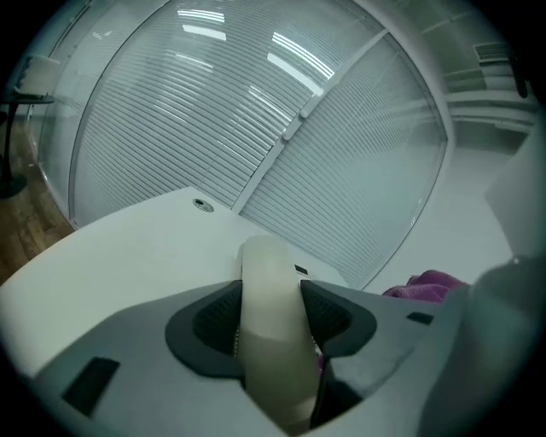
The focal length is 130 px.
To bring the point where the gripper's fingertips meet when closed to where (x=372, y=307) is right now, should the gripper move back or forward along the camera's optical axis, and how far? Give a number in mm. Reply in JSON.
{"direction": "back", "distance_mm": 63}

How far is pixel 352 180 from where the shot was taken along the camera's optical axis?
0.525 meters

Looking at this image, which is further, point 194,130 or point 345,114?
point 345,114

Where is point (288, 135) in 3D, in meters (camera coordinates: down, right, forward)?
(-0.278, 0.043, 0.390)

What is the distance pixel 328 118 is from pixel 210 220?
0.568 m

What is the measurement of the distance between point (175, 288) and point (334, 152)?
2.027 ft

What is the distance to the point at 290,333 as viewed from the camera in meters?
0.066

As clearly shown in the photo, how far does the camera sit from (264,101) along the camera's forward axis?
14.27 inches

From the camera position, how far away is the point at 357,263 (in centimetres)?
71.5

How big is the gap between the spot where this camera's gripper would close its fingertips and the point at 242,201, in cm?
38.7

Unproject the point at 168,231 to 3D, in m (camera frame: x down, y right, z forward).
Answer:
(0.025, -0.187, 0.186)

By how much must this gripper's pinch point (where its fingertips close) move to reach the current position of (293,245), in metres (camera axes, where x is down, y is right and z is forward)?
(0.077, 0.076, 0.481)

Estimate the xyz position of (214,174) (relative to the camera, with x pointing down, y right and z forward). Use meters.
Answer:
(-0.154, -0.220, 0.422)

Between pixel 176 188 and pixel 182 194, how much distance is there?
140 millimetres

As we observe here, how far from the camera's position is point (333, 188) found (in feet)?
1.721

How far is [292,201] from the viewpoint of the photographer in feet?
1.696

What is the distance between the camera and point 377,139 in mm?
471

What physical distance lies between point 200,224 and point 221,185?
216mm

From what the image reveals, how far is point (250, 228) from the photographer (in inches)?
17.43

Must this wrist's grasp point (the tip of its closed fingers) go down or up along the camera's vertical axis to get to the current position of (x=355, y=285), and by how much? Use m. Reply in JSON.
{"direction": "down", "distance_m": 0.447}

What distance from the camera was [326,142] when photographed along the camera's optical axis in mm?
453

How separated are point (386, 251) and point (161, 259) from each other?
1135mm

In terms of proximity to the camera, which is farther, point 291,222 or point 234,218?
point 291,222

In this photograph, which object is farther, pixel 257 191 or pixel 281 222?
pixel 281 222

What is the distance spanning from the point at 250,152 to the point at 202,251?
36.0 centimetres
